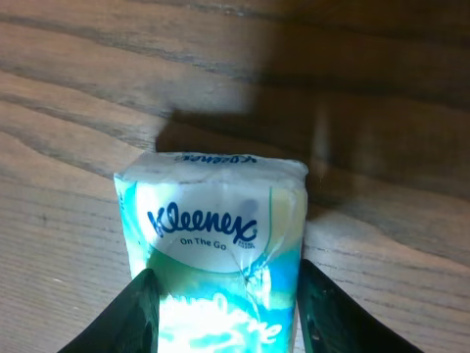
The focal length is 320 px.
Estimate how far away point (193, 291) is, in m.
0.090
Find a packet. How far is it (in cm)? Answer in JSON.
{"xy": [213, 206], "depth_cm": 8.2}
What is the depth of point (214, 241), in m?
0.084
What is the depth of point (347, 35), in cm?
8.5
